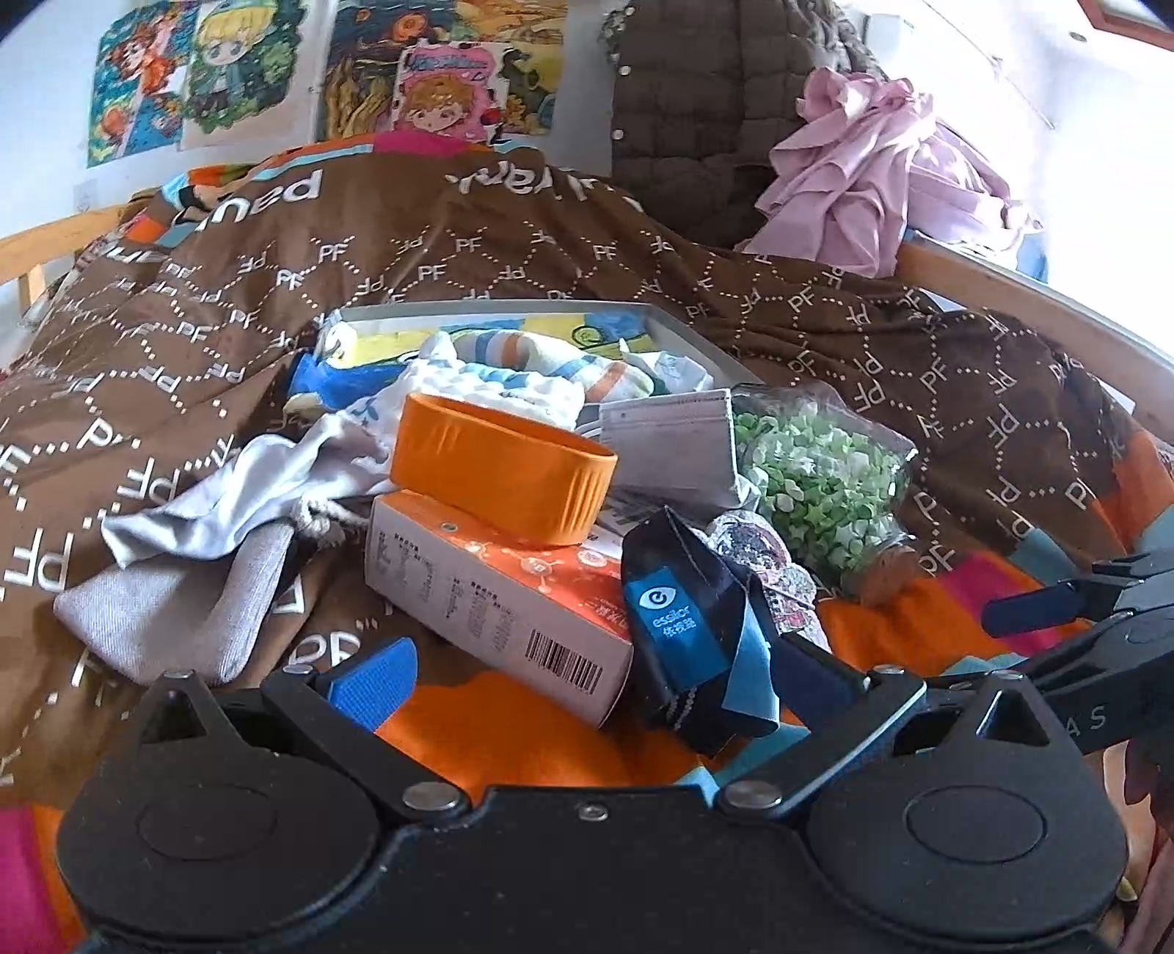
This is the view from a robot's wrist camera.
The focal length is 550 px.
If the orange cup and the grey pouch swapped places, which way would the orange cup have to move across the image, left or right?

Left.

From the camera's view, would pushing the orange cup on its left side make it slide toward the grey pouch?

No.

